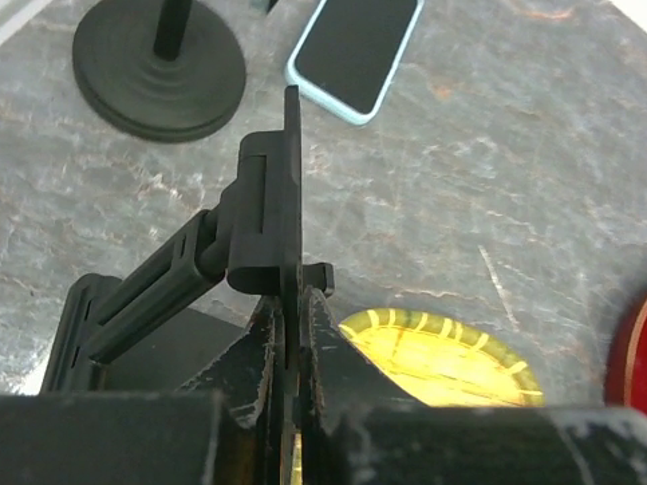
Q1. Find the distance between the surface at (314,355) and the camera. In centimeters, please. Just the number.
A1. 9.7

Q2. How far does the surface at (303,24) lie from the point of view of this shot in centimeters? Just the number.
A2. 40.6

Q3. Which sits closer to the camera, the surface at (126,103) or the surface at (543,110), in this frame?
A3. surface at (126,103)

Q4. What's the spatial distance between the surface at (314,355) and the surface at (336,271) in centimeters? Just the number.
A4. 25.9

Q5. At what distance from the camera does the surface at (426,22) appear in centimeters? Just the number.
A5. 45.9

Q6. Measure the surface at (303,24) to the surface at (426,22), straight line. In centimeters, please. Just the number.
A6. 12.1

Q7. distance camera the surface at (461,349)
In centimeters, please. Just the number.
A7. 34.5

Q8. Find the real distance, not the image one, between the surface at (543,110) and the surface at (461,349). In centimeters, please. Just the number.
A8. 26.0

